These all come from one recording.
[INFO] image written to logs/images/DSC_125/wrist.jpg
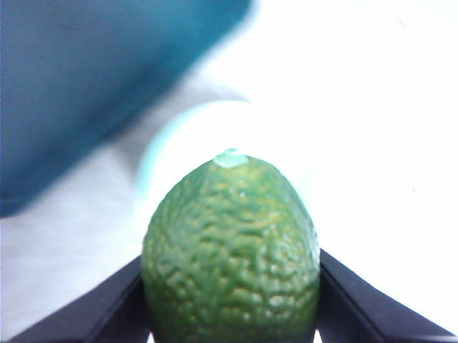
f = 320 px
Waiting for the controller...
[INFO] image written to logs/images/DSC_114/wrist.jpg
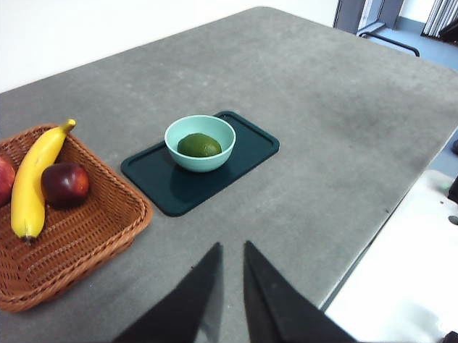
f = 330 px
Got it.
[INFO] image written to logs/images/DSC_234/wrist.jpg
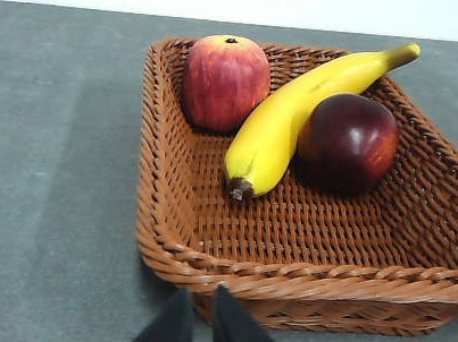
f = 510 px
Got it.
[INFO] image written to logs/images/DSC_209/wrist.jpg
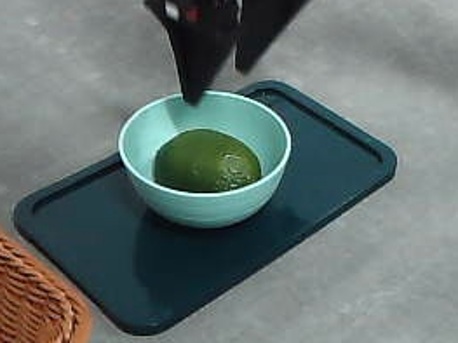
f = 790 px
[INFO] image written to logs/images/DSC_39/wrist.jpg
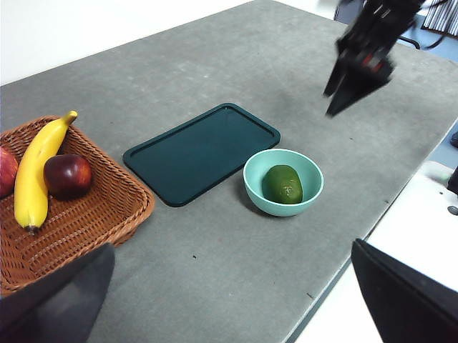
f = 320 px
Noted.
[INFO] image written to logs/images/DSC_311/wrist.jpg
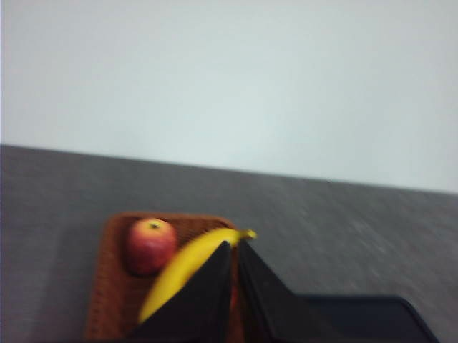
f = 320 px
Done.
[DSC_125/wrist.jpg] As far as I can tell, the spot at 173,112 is twenty-six centimetres from the camera.
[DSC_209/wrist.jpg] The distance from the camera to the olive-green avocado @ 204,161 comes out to fifty-seven centimetres.
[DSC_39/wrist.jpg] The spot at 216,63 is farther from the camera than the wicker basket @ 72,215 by thirty-seven centimetres.
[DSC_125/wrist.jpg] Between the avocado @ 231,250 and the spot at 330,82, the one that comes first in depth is the avocado @ 231,250.
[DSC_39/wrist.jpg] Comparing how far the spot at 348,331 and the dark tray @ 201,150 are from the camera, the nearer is the spot at 348,331.
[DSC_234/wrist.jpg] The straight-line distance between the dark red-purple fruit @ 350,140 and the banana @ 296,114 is five centimetres.
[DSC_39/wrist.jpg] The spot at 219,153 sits sixty centimetres from the camera.
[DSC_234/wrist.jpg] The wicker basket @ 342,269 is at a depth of twenty-two centimetres.
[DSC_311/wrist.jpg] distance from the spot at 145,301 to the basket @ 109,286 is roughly five centimetres
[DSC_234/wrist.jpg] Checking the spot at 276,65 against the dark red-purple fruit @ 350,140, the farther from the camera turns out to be the spot at 276,65.
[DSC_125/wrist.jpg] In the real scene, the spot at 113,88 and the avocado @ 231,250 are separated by twenty-two centimetres, point to point.
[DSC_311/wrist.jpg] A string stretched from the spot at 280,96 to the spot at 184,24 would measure twenty-six centimetres.
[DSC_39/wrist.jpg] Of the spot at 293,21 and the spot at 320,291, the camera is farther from the spot at 293,21.
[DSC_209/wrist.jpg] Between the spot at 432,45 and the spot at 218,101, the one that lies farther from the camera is the spot at 432,45.
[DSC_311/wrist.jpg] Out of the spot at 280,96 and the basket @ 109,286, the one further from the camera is the spot at 280,96.
